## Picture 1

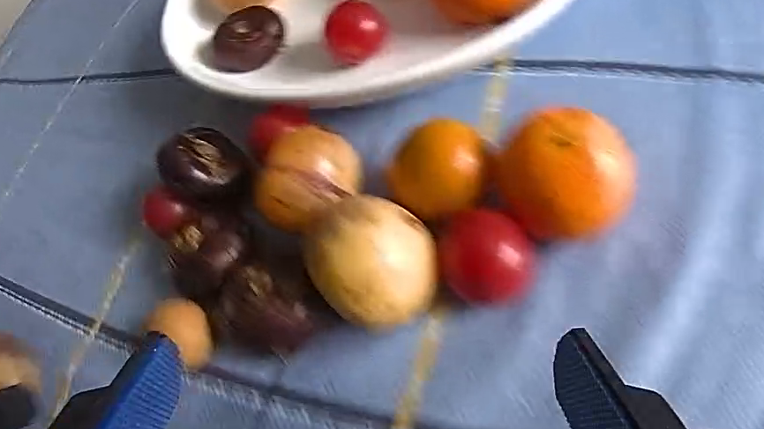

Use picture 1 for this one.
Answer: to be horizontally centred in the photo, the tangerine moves left.
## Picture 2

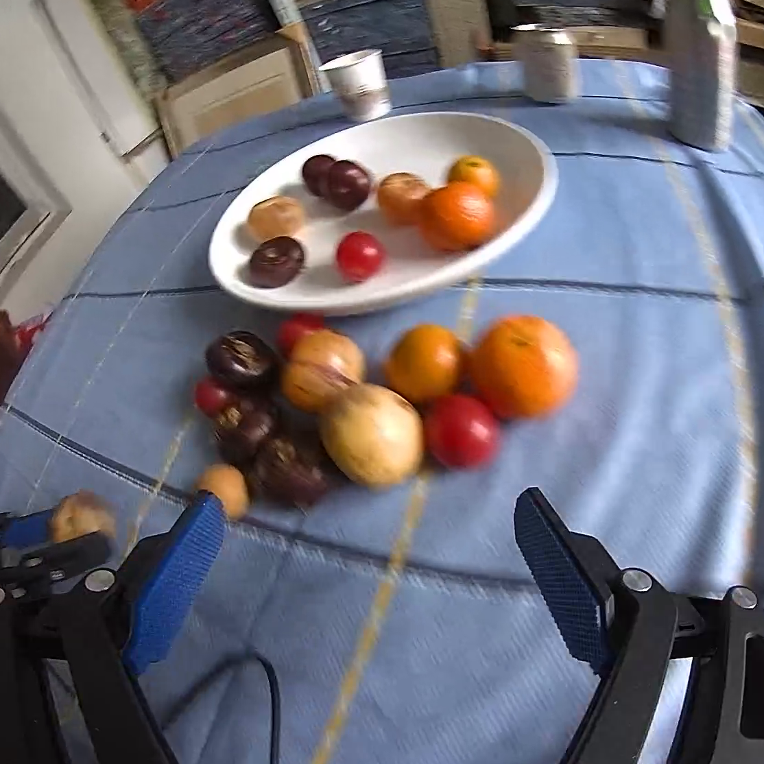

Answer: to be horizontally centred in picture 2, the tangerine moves left.
